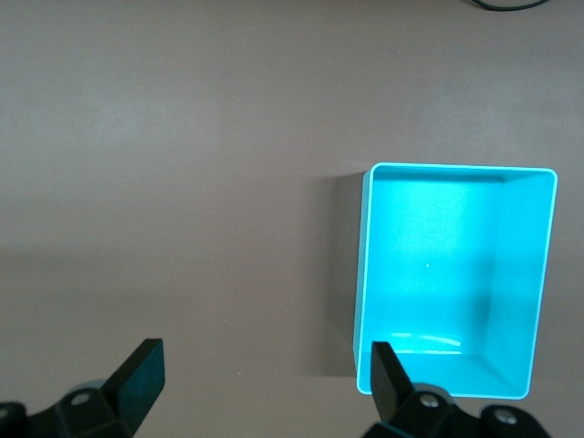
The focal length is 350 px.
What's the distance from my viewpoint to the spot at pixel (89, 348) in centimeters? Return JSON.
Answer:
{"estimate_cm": 59.2}
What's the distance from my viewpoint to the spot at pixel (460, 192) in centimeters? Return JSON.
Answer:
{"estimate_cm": 55.0}
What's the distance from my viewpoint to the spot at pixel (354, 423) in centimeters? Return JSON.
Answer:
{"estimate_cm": 60.7}
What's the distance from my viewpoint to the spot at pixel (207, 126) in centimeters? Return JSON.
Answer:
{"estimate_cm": 54.0}
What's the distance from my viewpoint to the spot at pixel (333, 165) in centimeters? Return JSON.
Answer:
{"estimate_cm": 54.6}
